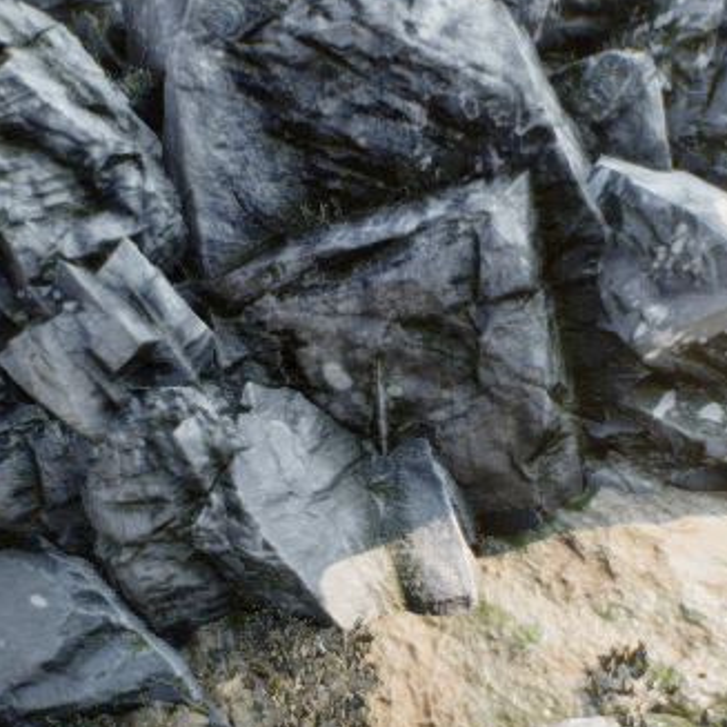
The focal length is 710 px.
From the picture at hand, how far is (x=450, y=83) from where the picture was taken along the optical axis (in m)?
9.44

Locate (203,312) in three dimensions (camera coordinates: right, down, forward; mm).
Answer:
(-2033, -606, 9297)

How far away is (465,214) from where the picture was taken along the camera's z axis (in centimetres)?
908

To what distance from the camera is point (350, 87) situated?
954 cm

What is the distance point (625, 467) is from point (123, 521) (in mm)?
7335

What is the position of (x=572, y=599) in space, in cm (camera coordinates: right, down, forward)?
(277, 313, 903)

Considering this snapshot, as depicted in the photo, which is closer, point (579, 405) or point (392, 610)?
point (392, 610)

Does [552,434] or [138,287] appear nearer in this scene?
[138,287]

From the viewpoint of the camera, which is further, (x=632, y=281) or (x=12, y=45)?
(x=632, y=281)

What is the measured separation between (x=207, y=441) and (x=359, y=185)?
12.9ft

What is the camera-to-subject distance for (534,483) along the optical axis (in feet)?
32.4

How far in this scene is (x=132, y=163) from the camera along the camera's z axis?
921cm

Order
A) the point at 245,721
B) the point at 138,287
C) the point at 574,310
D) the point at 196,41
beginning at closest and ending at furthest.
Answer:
the point at 245,721, the point at 138,287, the point at 196,41, the point at 574,310

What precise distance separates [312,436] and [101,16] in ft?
20.9

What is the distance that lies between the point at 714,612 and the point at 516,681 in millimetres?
2845

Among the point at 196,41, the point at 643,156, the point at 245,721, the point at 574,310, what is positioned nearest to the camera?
the point at 245,721

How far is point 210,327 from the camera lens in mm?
9264

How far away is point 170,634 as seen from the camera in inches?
345

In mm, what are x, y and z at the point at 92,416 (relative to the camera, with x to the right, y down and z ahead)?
(-3115, 654, 8292)

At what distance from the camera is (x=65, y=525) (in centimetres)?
888

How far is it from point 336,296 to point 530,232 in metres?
2.67

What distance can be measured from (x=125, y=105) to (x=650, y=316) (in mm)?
7540

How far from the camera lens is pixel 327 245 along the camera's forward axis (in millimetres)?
9159
